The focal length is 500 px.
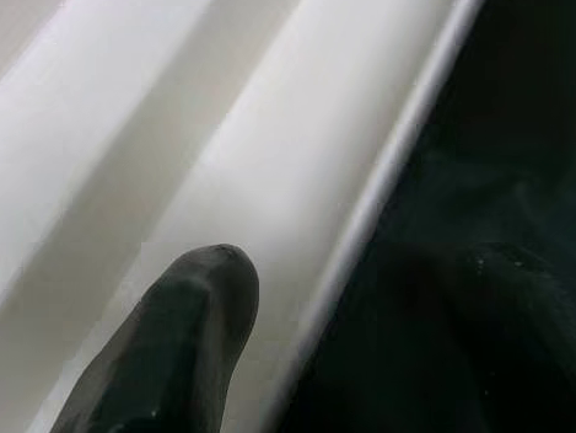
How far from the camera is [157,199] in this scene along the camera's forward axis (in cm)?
12.7

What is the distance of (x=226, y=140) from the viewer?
13.6 centimetres

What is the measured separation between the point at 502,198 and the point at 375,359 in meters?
0.05

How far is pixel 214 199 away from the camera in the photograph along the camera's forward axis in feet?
0.43

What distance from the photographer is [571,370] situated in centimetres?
5.9

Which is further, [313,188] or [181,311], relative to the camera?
[313,188]

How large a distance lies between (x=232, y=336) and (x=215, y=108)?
0.07 meters

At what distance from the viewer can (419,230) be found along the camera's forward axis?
4.57 inches

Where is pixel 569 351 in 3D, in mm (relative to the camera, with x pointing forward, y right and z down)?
(61, 35, 17)

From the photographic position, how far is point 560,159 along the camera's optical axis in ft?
0.38

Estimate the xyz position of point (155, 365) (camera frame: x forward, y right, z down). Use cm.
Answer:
(6.0, -1.6, 1.8)

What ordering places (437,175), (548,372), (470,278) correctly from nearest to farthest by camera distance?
(548,372), (470,278), (437,175)

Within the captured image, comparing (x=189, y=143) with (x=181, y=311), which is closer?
(x=181, y=311)

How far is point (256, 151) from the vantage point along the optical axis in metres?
0.14

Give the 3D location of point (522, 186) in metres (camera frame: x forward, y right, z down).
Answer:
(0.118, 0.056, -0.007)

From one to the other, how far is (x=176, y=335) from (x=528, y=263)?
2.16 inches

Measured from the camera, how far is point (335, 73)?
14.5 cm

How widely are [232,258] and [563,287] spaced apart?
5.3cm

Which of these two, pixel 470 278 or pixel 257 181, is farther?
pixel 257 181

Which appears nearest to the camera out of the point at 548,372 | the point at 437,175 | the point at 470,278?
the point at 548,372

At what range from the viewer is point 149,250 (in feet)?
0.40
